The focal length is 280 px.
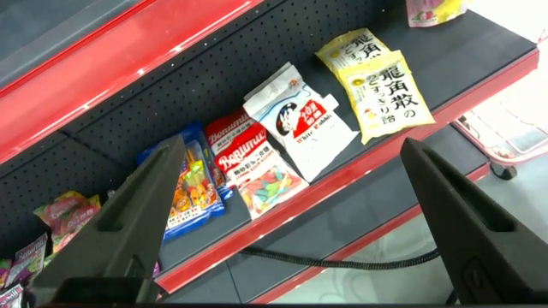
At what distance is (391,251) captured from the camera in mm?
901

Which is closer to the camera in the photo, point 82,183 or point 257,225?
point 257,225

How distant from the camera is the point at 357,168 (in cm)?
55.0

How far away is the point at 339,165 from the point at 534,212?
2.456 feet

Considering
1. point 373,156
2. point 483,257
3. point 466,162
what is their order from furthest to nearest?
point 466,162 > point 373,156 > point 483,257

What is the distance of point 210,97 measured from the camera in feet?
2.135

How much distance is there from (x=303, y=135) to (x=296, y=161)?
5.3cm

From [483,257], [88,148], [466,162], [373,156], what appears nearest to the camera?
[483,257]

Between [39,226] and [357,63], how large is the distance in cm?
87.1

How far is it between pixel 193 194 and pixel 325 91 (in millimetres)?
361

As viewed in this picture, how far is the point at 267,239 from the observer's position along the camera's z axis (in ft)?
3.024

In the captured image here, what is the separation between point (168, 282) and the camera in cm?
56.3

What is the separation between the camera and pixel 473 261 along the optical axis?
0.084 metres

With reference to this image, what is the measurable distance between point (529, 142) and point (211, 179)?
0.895 meters

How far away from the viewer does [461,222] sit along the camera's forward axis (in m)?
0.088

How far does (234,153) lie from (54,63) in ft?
1.285

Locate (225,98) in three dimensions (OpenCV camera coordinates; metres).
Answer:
(-0.114, -0.148, 0.672)

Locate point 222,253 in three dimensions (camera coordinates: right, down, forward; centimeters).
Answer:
(-10.2, 18.4, 56.0)

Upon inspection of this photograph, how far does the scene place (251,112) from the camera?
0.598m

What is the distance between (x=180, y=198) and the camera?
0.578 meters

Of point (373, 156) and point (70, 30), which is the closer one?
point (70, 30)

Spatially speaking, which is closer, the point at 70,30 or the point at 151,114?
the point at 70,30

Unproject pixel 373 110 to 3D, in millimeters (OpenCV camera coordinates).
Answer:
(194, -97, 546)
